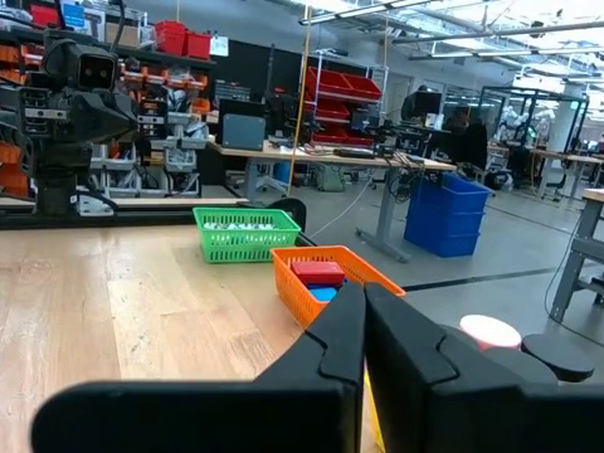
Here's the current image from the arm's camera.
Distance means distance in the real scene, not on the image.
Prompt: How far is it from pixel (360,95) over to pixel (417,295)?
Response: 187 centimeters

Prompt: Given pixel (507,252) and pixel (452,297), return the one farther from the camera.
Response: pixel (507,252)

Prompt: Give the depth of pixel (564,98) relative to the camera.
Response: 472 centimeters

